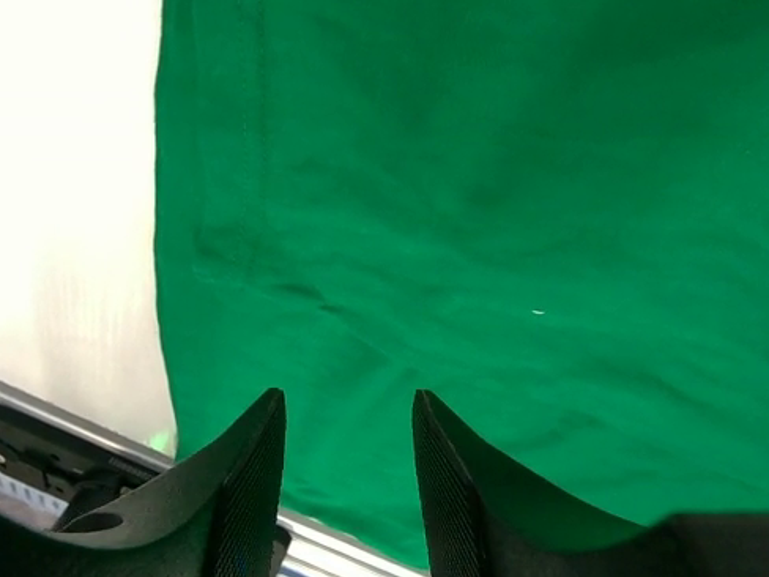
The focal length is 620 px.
Horizontally, the green cloth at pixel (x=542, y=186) is offset from the gripper to the right.
Along the camera's viewing axis, the green cloth is 173 mm out.
